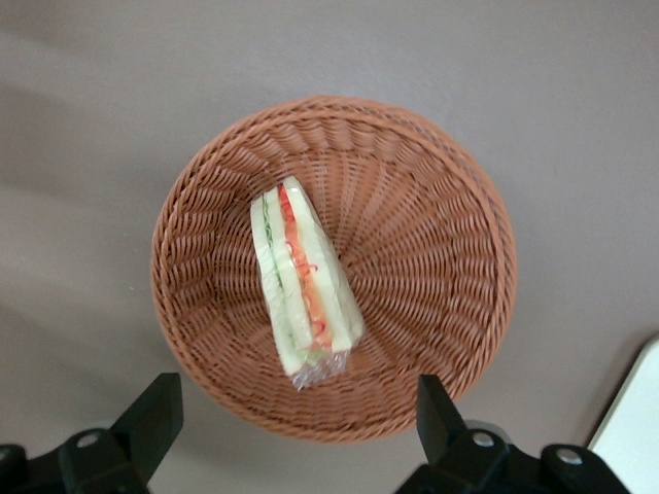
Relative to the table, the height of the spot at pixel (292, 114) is 0.058 m.
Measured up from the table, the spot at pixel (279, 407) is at 0.039 m.
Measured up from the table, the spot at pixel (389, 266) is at 0.015 m.
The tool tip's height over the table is 0.213 m.
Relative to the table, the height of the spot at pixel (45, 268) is 0.000 m.
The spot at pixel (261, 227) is 0.053 m above the table.
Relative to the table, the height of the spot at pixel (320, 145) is 0.018 m.
